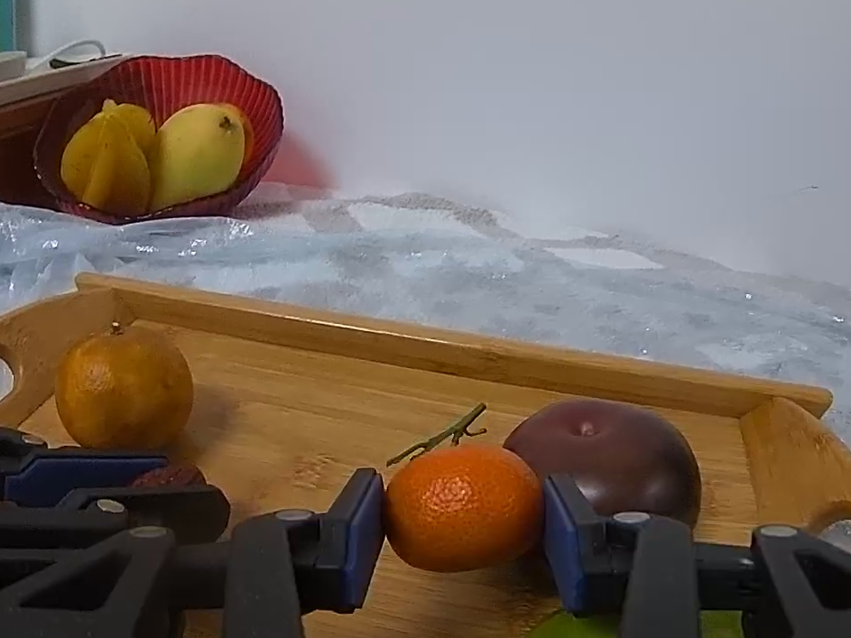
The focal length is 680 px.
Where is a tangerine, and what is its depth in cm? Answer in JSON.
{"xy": [464, 505], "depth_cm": 12.9}
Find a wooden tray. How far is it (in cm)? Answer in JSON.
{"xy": [303, 395], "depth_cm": 27.6}
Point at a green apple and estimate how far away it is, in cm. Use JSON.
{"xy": [564, 636], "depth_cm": 12.7}
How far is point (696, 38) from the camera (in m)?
0.514
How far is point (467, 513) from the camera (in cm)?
12.9
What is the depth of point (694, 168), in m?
0.564
